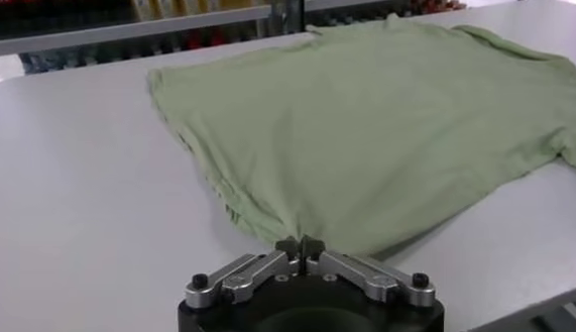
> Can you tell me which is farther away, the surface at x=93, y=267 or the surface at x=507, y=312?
The surface at x=93, y=267
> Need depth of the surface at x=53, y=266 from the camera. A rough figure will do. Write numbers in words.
Twenty-six centimetres
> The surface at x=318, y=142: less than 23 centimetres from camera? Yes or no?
No
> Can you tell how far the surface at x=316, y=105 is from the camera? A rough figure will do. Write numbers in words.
Forty-two centimetres
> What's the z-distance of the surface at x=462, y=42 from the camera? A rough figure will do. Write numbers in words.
Fifty-eight centimetres
